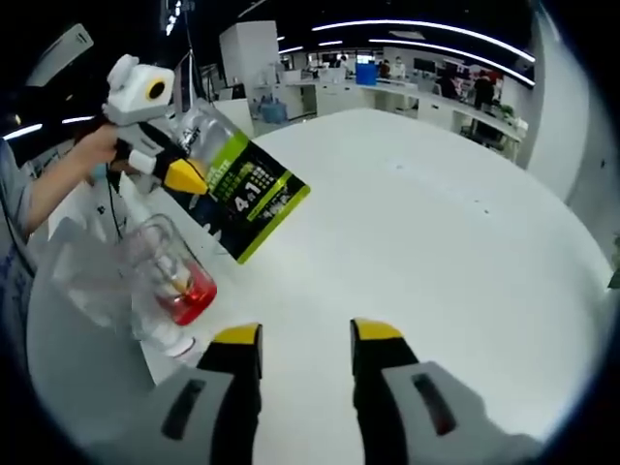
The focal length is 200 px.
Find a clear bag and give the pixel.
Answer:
[160, 276]

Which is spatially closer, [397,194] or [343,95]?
[397,194]

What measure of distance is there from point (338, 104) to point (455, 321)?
280.9 centimetres

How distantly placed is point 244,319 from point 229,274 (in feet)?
0.228

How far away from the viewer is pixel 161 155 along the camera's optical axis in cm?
15.8

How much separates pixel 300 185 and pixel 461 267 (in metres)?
0.243

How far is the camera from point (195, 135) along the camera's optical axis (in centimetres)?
17.0

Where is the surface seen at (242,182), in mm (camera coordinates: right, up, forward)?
(-65, 49, 192)

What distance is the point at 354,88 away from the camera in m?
2.021

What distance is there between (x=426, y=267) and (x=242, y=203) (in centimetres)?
23.8

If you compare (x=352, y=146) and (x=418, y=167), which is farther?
(x=352, y=146)

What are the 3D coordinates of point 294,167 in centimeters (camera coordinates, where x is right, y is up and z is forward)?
(-3.3, 14.9, 45.0)

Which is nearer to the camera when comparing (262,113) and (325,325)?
(325,325)

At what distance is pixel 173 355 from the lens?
108 millimetres

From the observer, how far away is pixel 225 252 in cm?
28.3

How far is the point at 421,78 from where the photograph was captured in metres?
2.526

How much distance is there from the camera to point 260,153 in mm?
181

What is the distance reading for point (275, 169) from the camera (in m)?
0.188
